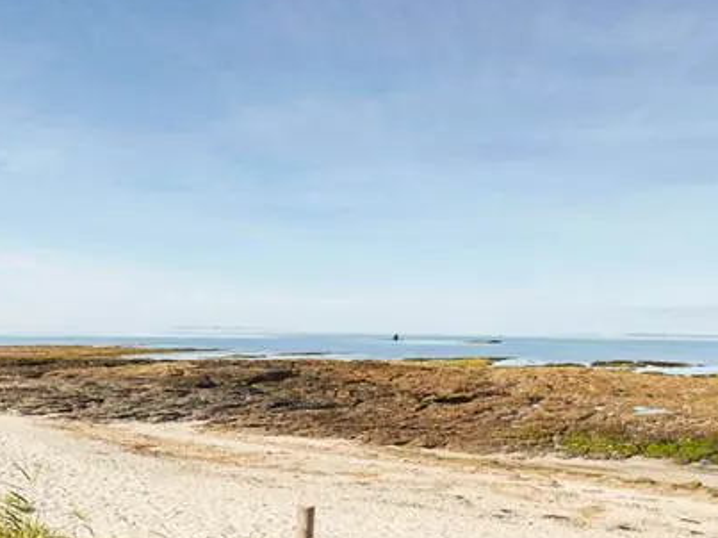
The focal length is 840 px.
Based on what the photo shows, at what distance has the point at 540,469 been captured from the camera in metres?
21.9

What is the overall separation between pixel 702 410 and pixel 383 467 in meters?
18.7

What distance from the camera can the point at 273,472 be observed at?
19.7 metres

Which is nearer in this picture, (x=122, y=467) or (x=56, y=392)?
(x=122, y=467)

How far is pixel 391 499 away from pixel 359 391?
23948 mm

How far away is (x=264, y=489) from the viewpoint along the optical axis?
17.1 m

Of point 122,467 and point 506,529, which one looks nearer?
point 506,529

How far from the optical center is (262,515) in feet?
44.3

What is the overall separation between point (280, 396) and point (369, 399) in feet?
14.1

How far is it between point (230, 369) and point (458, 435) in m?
30.6

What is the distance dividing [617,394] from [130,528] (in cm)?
3205

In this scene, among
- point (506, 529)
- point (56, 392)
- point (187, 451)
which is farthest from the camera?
point (56, 392)

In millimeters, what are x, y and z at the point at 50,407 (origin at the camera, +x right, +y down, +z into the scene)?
(-12121, 5722, 34698)

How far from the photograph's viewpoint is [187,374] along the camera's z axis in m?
49.7

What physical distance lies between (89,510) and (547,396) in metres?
28.7

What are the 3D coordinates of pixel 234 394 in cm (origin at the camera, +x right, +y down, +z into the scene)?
(-565, 602, 3939)

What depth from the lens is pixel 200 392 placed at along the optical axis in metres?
40.1

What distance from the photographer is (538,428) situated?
2908 centimetres

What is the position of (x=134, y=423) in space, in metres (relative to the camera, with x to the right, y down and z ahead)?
(-7.89, 5.67, 30.63)

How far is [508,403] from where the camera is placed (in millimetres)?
35495

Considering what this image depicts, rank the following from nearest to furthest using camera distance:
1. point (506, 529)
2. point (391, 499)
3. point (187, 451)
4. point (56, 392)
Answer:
point (506, 529)
point (391, 499)
point (187, 451)
point (56, 392)

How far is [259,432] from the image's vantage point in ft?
94.1
